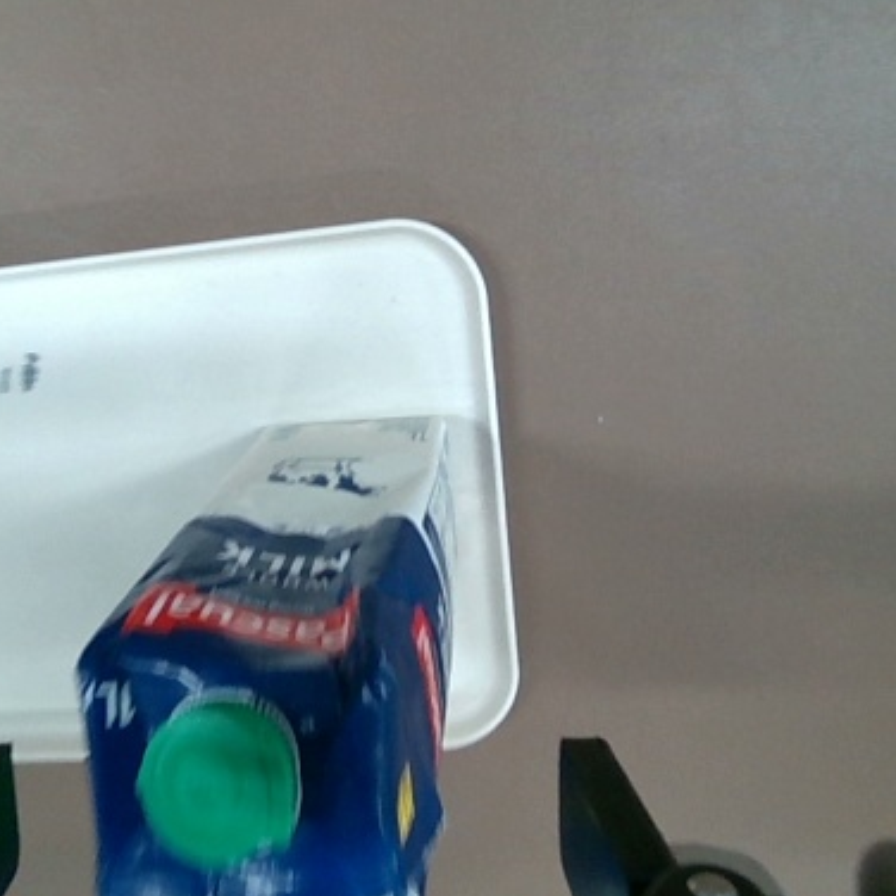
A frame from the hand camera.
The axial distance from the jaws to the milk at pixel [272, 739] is 1.7 cm.
